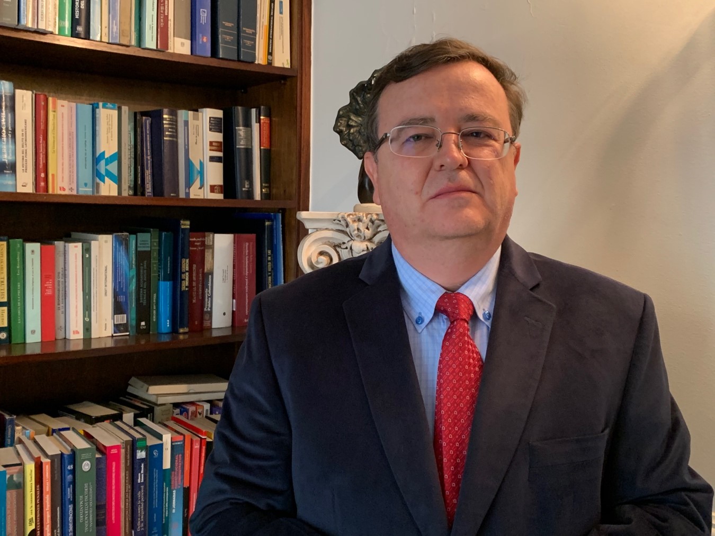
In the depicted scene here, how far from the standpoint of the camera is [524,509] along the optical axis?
1.04 meters

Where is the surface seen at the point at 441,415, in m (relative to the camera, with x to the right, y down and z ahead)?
(0.13, 0.23, 1.10)

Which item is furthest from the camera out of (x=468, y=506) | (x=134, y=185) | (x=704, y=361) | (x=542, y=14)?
(x=134, y=185)

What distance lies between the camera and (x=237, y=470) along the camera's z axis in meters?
1.16

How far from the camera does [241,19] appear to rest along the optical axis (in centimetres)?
224

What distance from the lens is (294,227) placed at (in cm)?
240

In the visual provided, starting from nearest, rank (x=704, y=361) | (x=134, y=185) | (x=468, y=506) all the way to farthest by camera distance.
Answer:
(x=468, y=506)
(x=704, y=361)
(x=134, y=185)

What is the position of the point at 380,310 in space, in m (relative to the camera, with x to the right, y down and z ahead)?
(0.04, 0.07, 1.18)

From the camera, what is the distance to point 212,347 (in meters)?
2.59

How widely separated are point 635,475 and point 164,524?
144cm

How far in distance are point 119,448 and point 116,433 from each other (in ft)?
0.31

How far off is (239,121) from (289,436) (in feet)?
4.69

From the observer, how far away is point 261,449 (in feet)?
3.81

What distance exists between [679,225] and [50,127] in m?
1.67

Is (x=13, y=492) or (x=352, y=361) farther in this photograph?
(x=13, y=492)

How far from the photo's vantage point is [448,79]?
1.19 m

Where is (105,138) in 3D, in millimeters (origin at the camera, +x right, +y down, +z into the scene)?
(-750, -385, 2064)

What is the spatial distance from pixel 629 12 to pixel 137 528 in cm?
188

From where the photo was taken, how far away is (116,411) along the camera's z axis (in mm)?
2148

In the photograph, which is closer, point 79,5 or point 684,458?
point 684,458

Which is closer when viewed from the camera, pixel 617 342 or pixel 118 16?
pixel 617 342

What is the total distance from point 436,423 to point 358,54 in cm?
153

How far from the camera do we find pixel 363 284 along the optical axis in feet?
4.09
